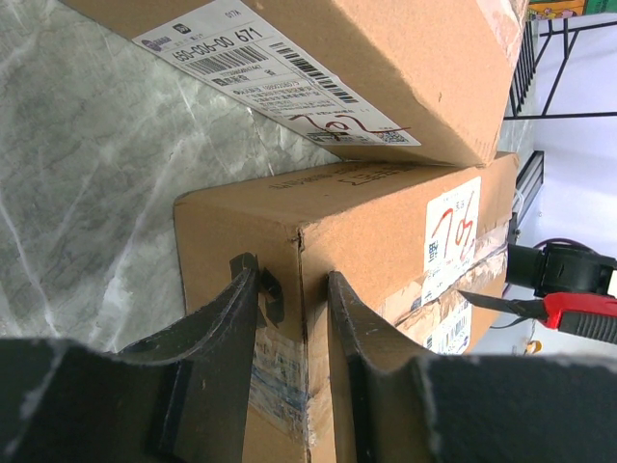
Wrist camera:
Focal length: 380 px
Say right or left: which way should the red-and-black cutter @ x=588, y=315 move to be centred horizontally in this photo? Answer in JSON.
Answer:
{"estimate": "left"}
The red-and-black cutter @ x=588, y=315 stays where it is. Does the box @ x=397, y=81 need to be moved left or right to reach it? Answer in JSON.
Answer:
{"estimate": "right"}
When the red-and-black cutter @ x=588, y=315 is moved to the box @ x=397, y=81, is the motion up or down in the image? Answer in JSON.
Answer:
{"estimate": "up"}
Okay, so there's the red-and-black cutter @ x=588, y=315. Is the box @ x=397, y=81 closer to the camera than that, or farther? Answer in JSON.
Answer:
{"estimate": "closer"}
